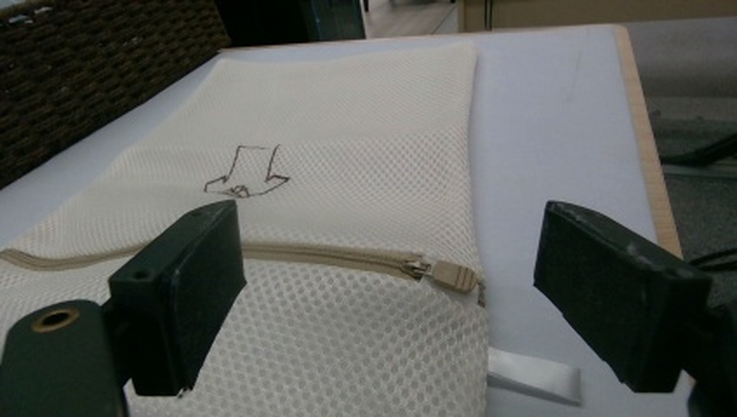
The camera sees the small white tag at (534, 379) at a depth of thirteen centimetres.
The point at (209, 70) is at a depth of forty-nine centimetres.
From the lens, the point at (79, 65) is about thirty-eight centimetres away.
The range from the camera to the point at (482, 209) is twenty-one centimetres.
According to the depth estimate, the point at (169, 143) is thirty-three centimetres from the camera.
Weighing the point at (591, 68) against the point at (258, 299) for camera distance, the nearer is the point at (258, 299).
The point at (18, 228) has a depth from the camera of twenty-eight centimetres.
